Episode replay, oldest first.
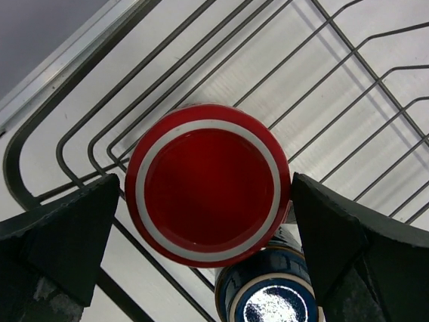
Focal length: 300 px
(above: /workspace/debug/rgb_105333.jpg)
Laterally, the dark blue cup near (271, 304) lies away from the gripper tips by 3.6 centimetres to the right.
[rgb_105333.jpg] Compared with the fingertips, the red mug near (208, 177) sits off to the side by 0.3 centimetres to the right.
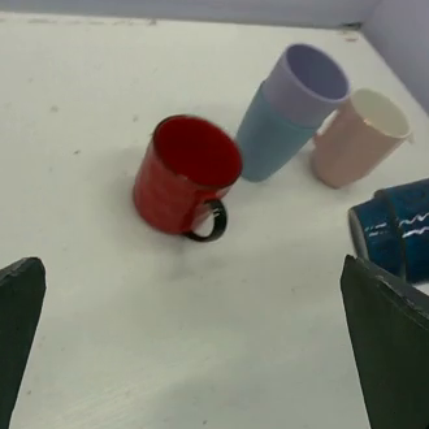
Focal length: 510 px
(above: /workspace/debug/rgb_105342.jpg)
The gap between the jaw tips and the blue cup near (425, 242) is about 19.4 centimetres.
